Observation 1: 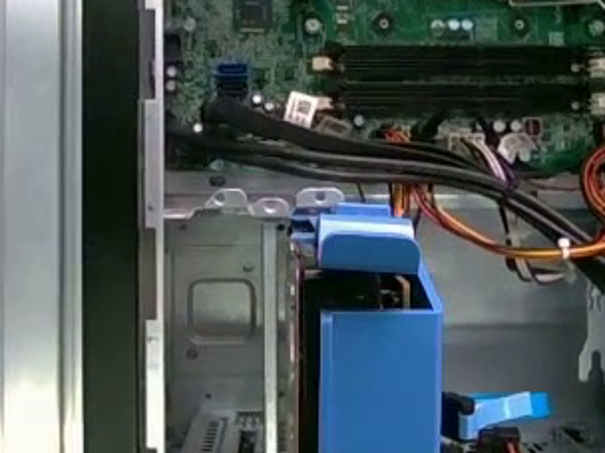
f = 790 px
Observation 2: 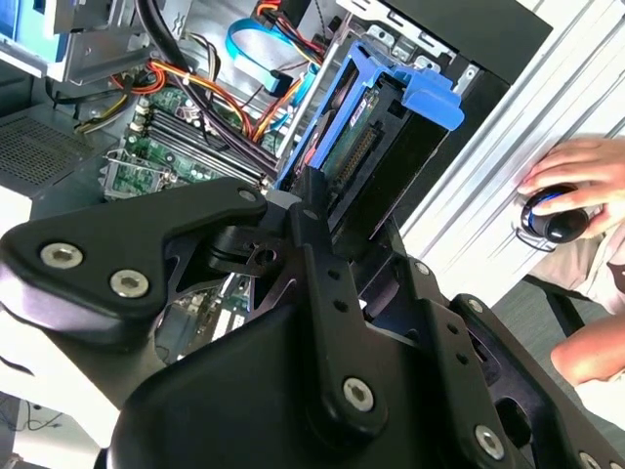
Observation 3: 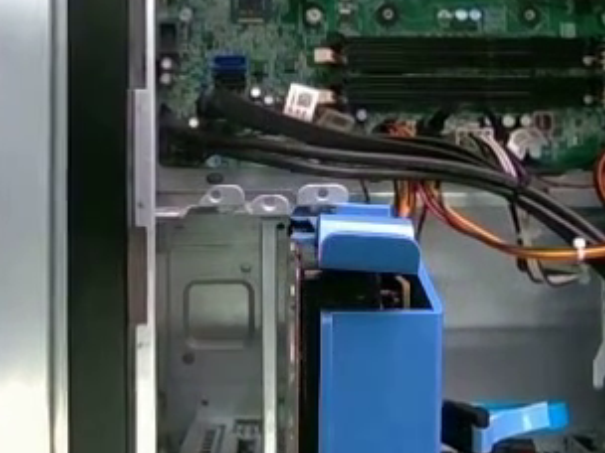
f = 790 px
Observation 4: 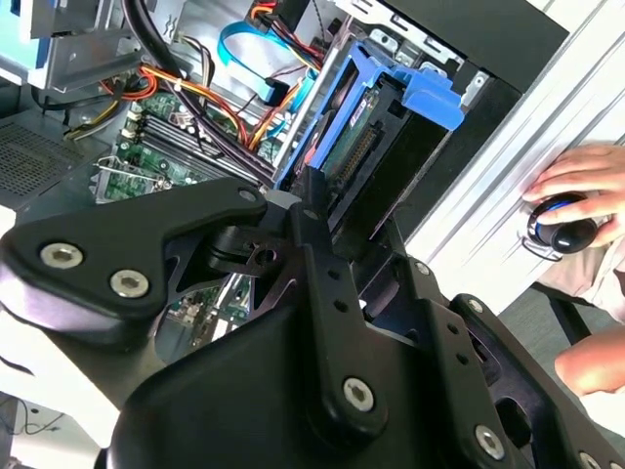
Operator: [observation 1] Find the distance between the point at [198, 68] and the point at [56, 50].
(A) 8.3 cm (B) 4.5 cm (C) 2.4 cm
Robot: A
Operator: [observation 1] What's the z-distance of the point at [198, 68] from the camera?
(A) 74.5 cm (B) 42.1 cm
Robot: B
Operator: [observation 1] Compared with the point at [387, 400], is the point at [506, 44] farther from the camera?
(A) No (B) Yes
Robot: B
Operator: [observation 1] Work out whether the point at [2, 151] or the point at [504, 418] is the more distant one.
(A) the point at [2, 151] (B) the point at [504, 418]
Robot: A
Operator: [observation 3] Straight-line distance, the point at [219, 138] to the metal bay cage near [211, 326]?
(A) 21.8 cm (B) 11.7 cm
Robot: B
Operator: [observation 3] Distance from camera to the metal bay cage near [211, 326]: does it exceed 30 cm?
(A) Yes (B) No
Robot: A
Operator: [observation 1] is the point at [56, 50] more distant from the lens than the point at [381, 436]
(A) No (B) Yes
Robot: B
